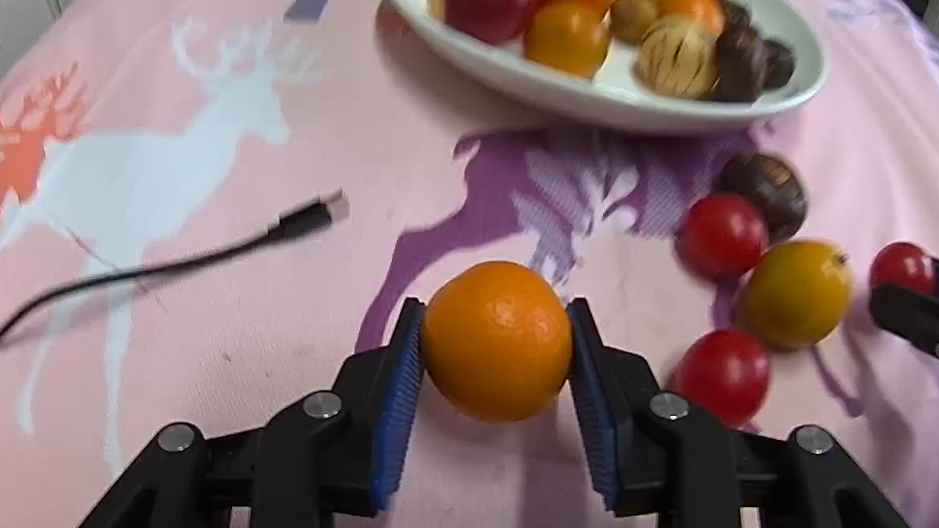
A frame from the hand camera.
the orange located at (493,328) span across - 3.3 cm
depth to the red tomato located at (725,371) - 11.8 cm
